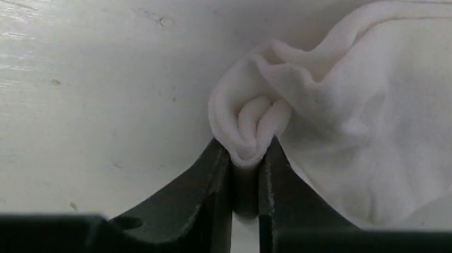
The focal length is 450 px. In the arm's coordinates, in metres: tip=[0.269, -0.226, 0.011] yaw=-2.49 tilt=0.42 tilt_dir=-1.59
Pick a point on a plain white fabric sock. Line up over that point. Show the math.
Plain white fabric sock: pixel (420, 102)
Spot straight below the gripper: (245, 133)
Error right in the picture ~ 0.065 m
Error up in the picture ~ 0.004 m
Picture right, in the arm's axes = (cos(yaw), sin(yaw)) = (cos(-2.49), sin(-2.49)) = (-0.795, -0.606)
Picture up, in the arm's axes = (-sin(yaw), cos(yaw)) = (0.606, -0.795)
Move = error right * picture right + error up * picture up = 0.065 * (-0.795, -0.606) + 0.004 * (0.606, -0.795) = (-0.049, -0.043) m
Target = tip + move = (0.269, -0.226) + (-0.049, -0.043) = (0.220, -0.269) m
Length of the move = sqrt((-0.049)**2 + (-0.043)**2) = 0.065 m
Lined up to begin with (within 0.02 m)? 0.065 >= 0.02, so no
